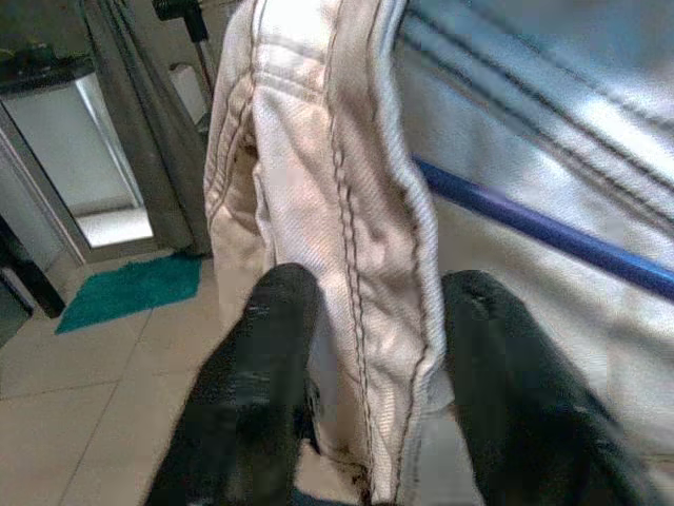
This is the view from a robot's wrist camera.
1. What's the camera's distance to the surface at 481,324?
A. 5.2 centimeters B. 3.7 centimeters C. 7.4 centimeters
C. 7.4 centimeters
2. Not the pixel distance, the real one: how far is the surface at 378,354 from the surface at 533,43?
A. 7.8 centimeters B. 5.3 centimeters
A. 7.8 centimeters
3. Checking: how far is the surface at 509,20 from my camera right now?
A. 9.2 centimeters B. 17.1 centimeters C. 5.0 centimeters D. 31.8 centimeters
A. 9.2 centimeters
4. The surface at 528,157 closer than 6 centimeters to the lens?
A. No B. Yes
A. No
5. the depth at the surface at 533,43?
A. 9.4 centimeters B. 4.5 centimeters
A. 9.4 centimeters
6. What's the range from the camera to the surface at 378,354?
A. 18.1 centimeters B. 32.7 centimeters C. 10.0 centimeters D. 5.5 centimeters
C. 10.0 centimeters
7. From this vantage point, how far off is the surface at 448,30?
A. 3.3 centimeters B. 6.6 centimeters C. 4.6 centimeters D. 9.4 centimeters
D. 9.4 centimeters
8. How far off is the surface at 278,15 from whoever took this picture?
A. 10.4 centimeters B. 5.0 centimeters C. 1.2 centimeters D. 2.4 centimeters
A. 10.4 centimeters
